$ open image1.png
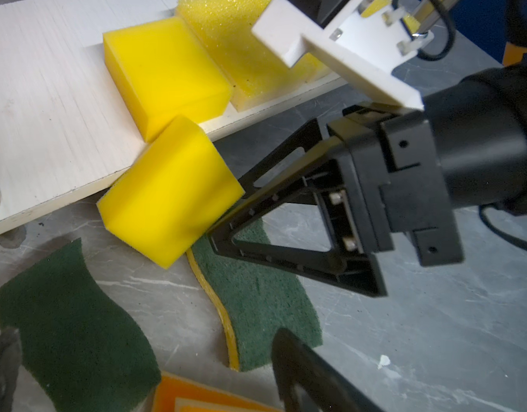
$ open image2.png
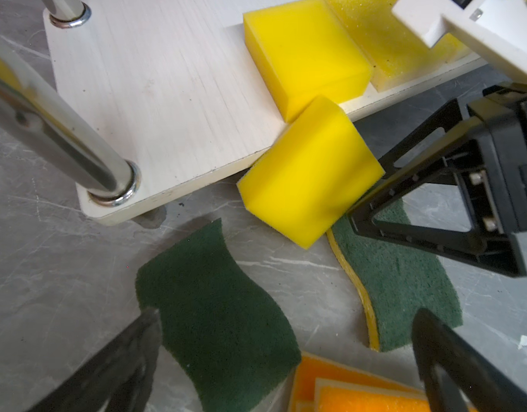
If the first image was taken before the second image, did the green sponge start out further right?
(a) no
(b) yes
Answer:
a
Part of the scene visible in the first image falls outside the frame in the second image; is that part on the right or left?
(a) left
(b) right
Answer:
b
